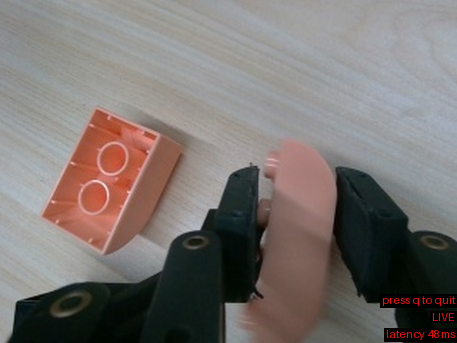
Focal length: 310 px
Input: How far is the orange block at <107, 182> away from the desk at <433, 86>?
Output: 13.3 cm
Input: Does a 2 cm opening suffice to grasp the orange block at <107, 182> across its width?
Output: no
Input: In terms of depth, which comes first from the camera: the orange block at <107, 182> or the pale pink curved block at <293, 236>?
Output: the pale pink curved block
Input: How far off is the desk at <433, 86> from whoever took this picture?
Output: 12.4 cm
